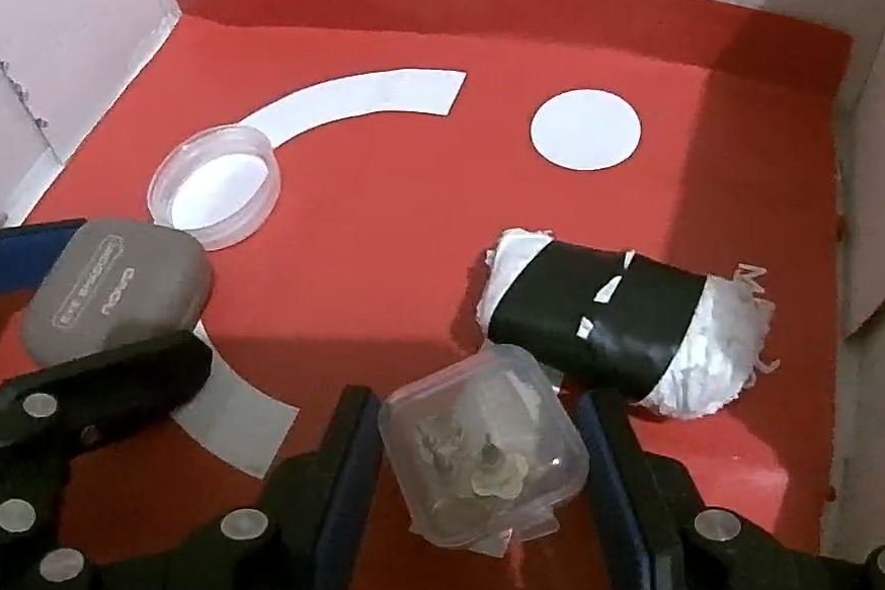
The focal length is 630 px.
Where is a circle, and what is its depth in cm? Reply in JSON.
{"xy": [583, 128], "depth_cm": 18.1}
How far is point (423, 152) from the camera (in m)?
0.183
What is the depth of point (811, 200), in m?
0.156
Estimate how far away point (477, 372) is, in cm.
12.0
